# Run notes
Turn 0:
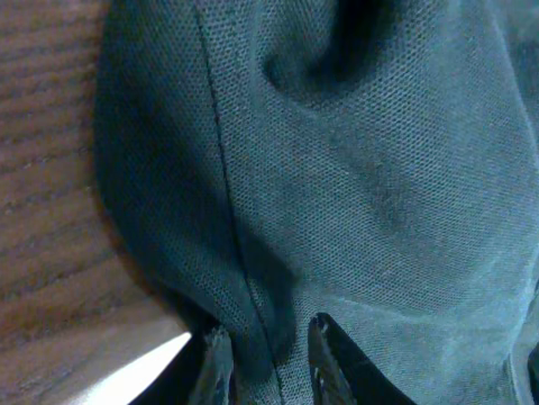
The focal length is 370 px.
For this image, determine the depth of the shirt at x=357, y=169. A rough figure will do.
9 centimetres, roughly.
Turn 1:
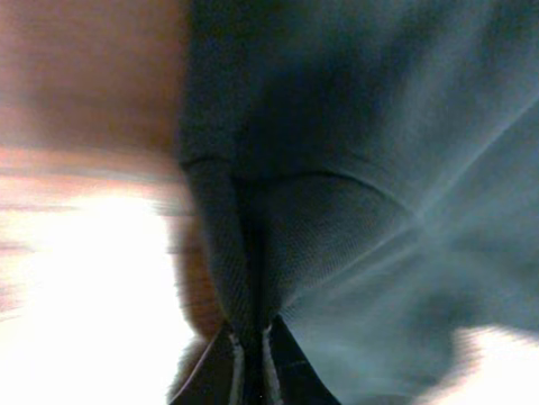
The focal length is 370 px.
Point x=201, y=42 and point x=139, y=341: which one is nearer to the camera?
Point x=201, y=42 is closer.
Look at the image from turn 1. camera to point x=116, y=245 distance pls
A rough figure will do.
Somewhere near 13 centimetres.
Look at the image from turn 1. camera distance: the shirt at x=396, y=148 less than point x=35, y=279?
Nope.
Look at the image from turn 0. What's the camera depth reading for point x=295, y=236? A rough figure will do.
The depth is 9 centimetres.
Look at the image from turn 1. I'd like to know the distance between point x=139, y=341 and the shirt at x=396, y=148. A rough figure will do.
It's about 14 centimetres.
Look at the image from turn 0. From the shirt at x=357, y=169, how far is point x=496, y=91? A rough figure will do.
Around 5 centimetres.
